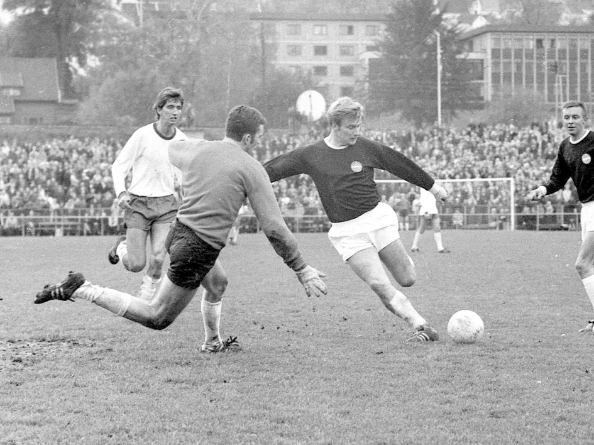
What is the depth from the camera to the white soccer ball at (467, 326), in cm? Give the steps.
Edges: (446, 327), (484, 327)
Real size parallel to the image plane ~ 31.5 cm
Size in the image = 484 - 446 = 38 px
Focal length ~ 940 px
Distance = focal length * real size / size in the image = 940 * 31.5 / 38 = 779.2 cm
